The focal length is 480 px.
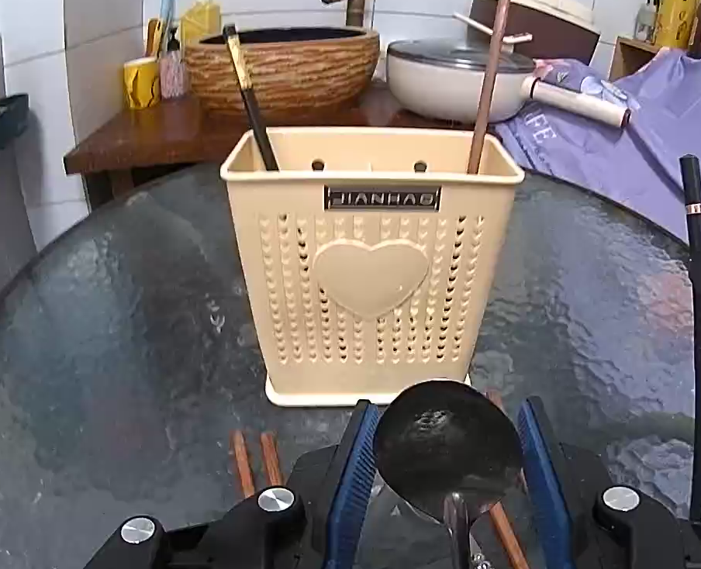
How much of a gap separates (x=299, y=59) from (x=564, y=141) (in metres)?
0.48

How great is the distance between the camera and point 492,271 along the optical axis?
0.24 meters

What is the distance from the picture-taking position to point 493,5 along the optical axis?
863 mm

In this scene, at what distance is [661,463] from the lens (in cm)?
24.1

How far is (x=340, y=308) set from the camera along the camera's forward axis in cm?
25.5

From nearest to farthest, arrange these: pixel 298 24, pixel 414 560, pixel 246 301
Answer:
1. pixel 414 560
2. pixel 246 301
3. pixel 298 24

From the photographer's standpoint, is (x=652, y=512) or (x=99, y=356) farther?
(x=99, y=356)

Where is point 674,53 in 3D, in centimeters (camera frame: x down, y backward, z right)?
(-56.8, -84.2, 74.0)

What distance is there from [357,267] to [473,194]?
0.219 feet

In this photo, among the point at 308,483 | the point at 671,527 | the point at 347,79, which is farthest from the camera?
the point at 347,79

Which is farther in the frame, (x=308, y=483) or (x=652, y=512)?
(x=308, y=483)

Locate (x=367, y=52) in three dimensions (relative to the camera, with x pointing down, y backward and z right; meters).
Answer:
(-0.417, -0.788, 0.014)

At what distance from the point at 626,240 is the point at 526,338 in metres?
0.24

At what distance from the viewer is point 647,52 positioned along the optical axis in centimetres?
98.5

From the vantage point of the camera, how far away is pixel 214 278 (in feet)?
1.37

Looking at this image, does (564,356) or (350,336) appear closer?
(350,336)

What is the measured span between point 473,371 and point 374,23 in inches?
40.28

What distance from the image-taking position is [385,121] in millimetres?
809

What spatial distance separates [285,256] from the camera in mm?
234

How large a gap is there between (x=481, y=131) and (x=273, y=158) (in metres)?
0.12

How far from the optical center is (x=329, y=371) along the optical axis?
284 millimetres

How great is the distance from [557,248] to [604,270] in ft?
0.18

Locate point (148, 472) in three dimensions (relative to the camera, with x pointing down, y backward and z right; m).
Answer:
(0.110, -0.254, -0.127)
